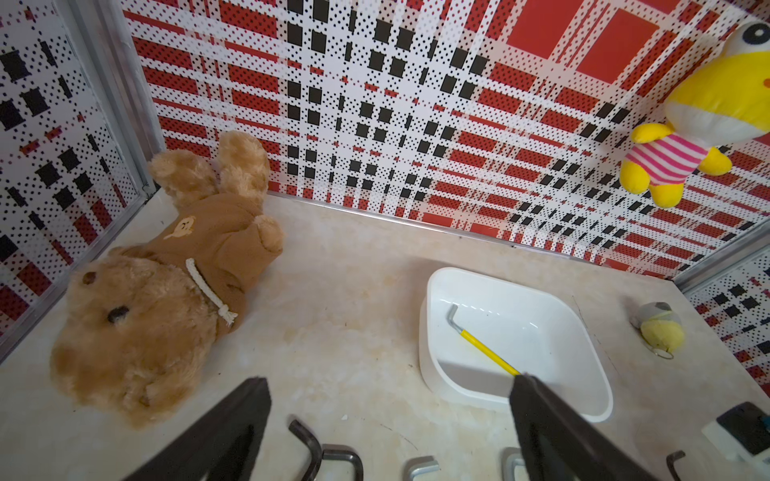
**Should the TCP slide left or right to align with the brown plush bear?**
left

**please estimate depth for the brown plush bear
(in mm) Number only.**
243

